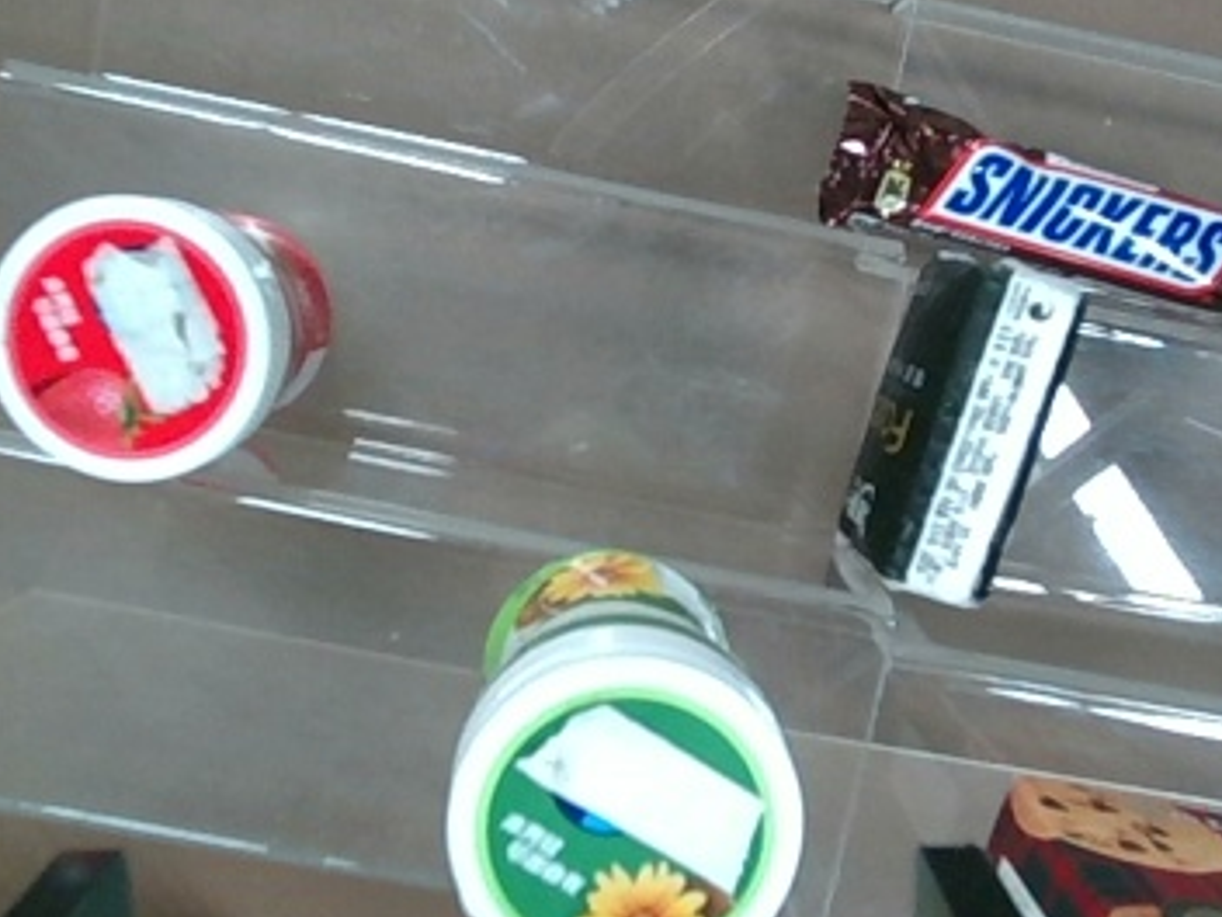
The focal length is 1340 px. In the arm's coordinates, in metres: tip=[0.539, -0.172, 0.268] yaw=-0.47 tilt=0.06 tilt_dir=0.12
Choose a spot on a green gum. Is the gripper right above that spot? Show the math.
Green gum: at (630, 800)
Where the gripper would land: (534, 721)
Offset right in the image ≈ 0.015 m
Offset up in the image ≈ -0.014 m
Image right, in the arm's axes = (cos(yaw), sin(yaw)) = (cos(-0.47), sin(-0.47)) = (0.892, -0.453)
Image up, in the arm's axes = (-sin(yaw), cos(yaw)) = (0.453, 0.892)
Move = offset right * image right + offset up * image up = 0.015 * (0.892, -0.453) + (-0.014) * (0.453, 0.892) = (0.007, -0.019) m
Goal = tip + move = (0.539, -0.172) + (0.007, -0.019) = (0.546, -0.191) m
Distance to move = sqrt(0.007^2 + (-0.019)^2) = 0.02025 m
Lined up (within 0.02 m)? 0.02025 >= 0.02, so no
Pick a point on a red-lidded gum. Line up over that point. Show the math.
Red-lidded gum: at (151, 338)
Where the gripper would land: (534, 721)
Offset right in the image ≈ -0.071 m
Offset up in the image ≈ 0.058 m
Image right, in the arm's axes = (cos(yaw), sin(yaw)) = (cos(-0.47), sin(-0.47)) = (0.892, -0.453)
Image up, in the arm's axes = (-sin(yaw), cos(yaw)) = (0.453, 0.892)
Move = offset right * image right + offset up * image up = -0.071 * (0.892, -0.453) + 0.058 * (0.453, 0.892) = (-0.037, 0.084) m
Goal = tip + move = (0.539, -0.172) + (-0.037, 0.084) = (0.502, -0.088) m
Distance to move = sqrt((-0.037)^2 + 0.084^2) = 0.092 m
Lined up before the move (within 0.02 m)? 0.092 >= 0.02, so no
